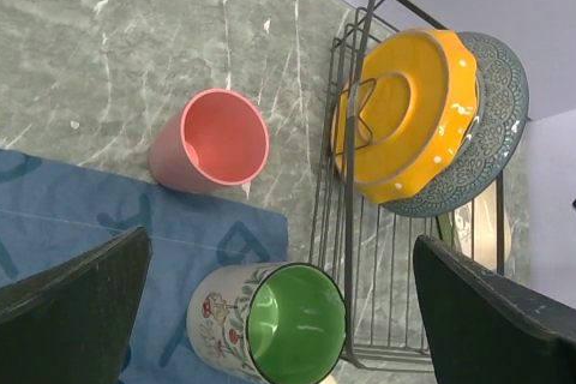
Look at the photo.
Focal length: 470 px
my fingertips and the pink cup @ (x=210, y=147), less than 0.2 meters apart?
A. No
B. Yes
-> A. No
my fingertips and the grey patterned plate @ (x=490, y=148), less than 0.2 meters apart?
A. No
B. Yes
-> A. No
